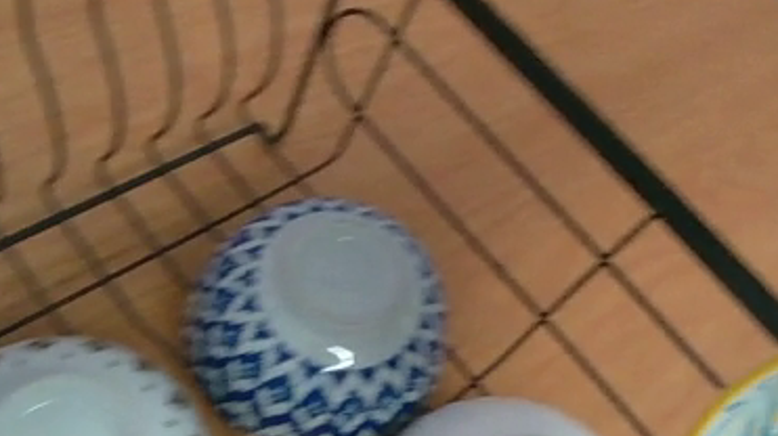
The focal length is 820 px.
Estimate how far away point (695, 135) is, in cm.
57.2
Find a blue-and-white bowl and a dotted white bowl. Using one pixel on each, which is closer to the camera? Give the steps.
Blue-and-white bowl: pixel (315, 311), depth ≈ 31.6 cm
Dotted white bowl: pixel (45, 420), depth ≈ 26.1 cm
Comparison: 26.1 < 31.6
Answer: dotted white bowl
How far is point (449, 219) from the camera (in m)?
0.459
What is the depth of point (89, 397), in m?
0.270
